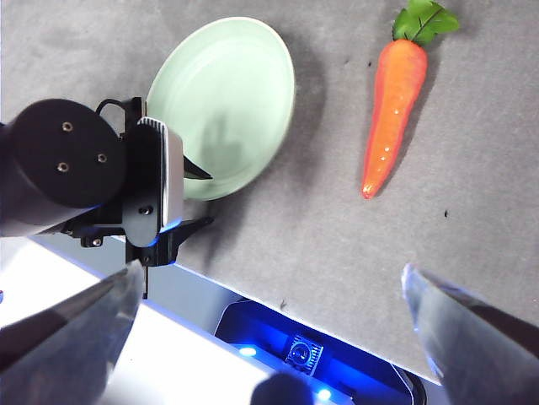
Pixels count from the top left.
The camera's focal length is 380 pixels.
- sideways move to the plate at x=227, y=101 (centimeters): 5 to the left
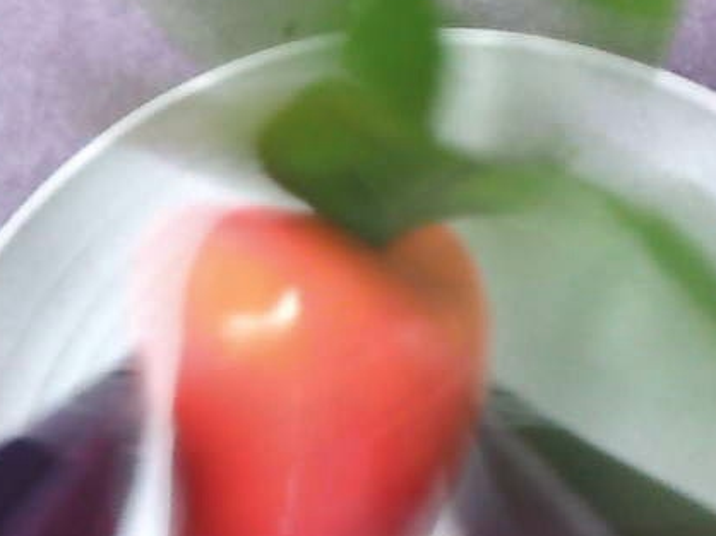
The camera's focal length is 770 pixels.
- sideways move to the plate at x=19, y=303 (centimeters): 7 to the left
